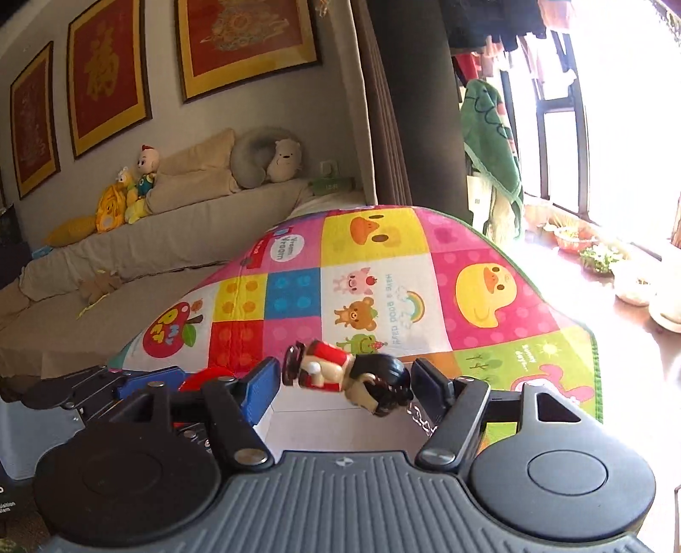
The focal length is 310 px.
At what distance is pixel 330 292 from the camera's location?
0.549 m

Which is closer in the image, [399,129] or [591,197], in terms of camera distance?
[399,129]

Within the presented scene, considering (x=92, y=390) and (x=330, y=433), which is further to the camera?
(x=330, y=433)

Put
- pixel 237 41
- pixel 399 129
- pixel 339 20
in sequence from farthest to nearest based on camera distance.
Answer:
pixel 237 41 > pixel 399 129 > pixel 339 20

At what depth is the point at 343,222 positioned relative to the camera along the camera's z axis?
66.5cm

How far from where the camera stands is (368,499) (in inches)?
1.78

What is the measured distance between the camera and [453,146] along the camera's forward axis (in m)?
1.020

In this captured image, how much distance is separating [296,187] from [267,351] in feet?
2.829

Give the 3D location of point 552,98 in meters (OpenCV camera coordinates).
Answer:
(1.884, -1.710, 2.032)

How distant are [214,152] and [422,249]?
1132mm

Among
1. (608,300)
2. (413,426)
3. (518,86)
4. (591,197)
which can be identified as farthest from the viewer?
(518,86)

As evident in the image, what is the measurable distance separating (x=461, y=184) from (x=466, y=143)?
0.351m

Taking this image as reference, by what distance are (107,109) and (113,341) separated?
1.376 meters

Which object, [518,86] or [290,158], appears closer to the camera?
[290,158]

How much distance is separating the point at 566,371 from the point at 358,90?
80.8 cm

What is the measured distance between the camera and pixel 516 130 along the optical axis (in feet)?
8.525

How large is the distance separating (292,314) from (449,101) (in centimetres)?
92.8

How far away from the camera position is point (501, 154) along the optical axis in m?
1.229

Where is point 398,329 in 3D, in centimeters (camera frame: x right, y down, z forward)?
(8.7, 6.9, 50.6)

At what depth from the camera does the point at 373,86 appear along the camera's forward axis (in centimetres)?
74.2

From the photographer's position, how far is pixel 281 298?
21.77 inches

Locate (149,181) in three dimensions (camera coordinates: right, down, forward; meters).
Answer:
(-0.983, -0.532, 1.316)

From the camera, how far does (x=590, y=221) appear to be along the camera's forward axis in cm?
197.7
